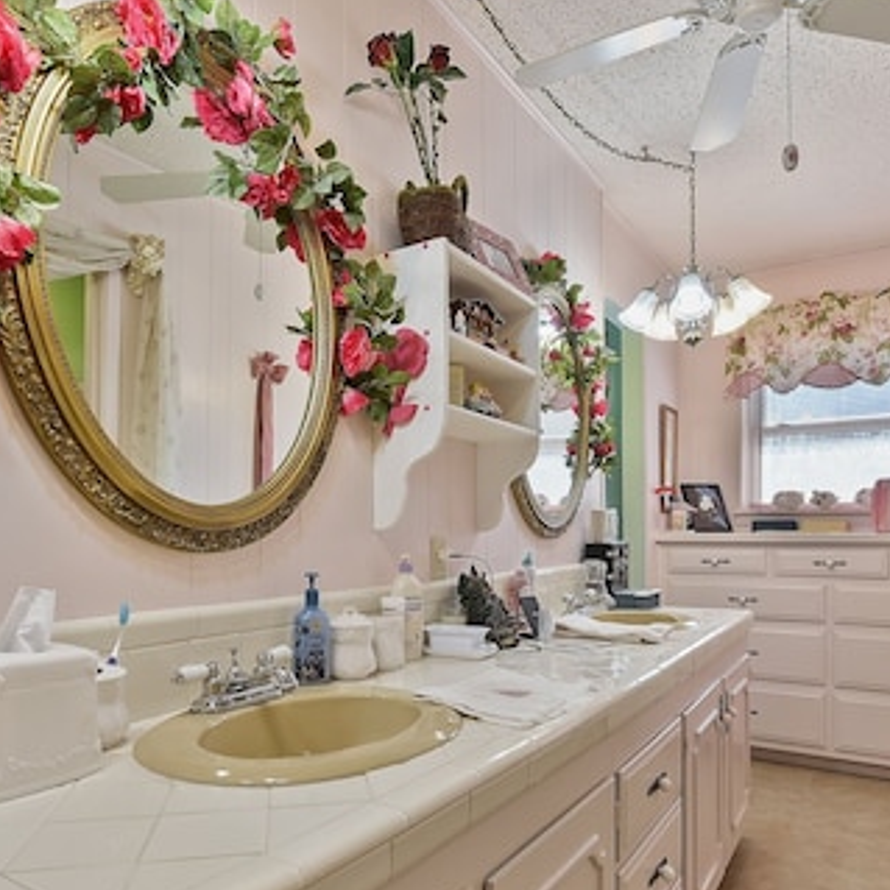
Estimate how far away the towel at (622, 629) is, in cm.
195.0
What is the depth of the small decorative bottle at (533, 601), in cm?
190.4
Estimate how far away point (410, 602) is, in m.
1.60
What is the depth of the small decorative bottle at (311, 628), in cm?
135.4
